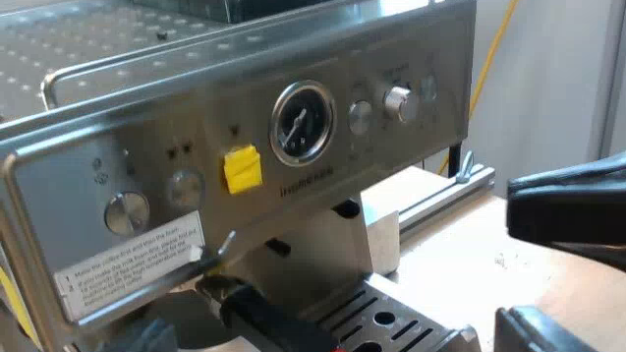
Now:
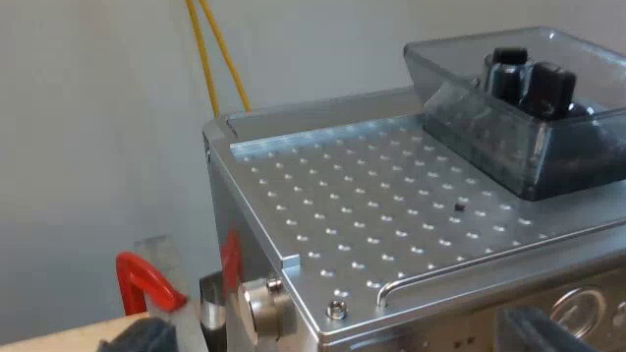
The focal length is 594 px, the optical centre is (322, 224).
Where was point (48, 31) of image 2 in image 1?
out of view
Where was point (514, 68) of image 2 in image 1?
out of view
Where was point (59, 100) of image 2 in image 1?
out of view
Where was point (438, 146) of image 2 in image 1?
[147, 9]
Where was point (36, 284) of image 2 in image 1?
out of view
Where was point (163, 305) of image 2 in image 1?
out of view
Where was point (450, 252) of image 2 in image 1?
[145, 61]
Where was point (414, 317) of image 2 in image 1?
[94, 111]
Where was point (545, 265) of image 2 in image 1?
[249, 53]
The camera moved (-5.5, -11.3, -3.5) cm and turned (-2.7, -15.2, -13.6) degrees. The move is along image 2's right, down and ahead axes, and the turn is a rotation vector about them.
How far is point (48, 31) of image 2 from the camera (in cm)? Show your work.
Same point in image 1: out of view, so can't triangulate
Depth by eye ≈ 68.3 cm
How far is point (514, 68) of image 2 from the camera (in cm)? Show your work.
Same point in image 1: out of view, so can't triangulate
Depth by eye ≈ 41.7 cm
